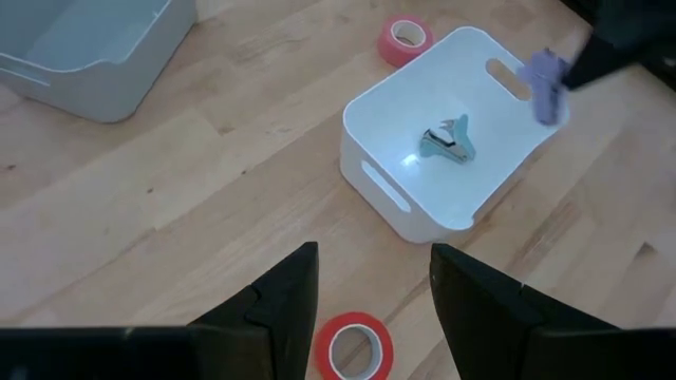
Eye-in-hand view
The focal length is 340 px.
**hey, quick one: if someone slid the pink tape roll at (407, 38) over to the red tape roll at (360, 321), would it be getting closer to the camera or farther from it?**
closer

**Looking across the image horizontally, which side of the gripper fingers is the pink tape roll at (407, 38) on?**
right

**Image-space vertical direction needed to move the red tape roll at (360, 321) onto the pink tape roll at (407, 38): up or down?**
up

